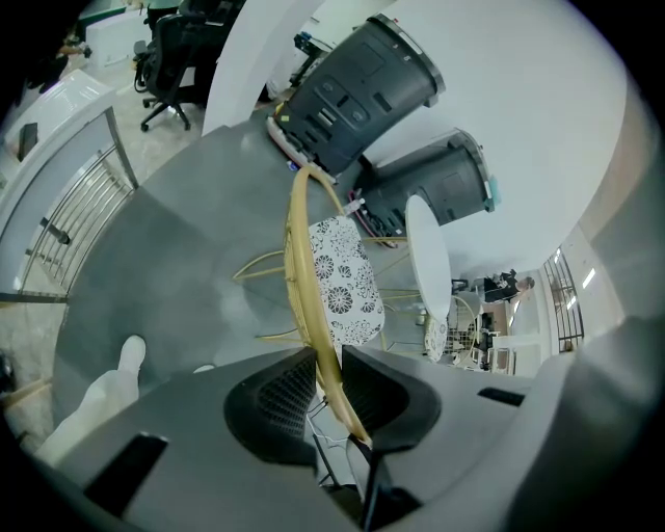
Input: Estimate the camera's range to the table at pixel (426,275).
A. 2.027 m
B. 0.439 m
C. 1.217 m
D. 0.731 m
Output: B
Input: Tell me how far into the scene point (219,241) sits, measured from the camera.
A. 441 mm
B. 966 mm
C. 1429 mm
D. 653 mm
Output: D
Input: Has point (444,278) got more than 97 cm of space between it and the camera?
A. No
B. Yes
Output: A
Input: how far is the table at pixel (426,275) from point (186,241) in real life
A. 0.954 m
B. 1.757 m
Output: A
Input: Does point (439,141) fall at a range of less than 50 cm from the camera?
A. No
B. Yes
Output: A
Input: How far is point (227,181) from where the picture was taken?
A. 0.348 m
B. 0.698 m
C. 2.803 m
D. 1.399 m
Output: B
